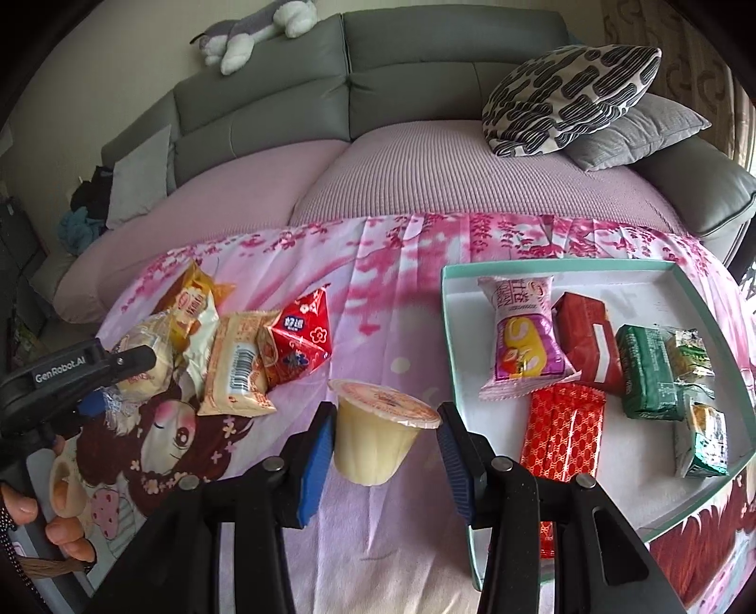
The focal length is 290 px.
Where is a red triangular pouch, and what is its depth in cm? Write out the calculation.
Position in the image: (299, 344)
Edges: (262, 350), (329, 325)
Size in pixels = sqrt((329 - 262)^2 + (350 - 325)^2) = 72 px
True size ≈ 5.3 cm
Depth = focal length * true size / size in pixels = 290 * 5.3 / 72 = 21.3 cm
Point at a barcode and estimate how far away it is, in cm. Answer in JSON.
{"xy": [236, 363], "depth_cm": 19.7}
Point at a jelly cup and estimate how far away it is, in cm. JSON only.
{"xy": [378, 430], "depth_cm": 9.7}
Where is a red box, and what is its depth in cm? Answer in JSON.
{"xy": [588, 349], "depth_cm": 16.5}
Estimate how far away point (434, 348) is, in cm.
22.1
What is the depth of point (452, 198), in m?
0.365
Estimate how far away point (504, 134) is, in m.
0.400
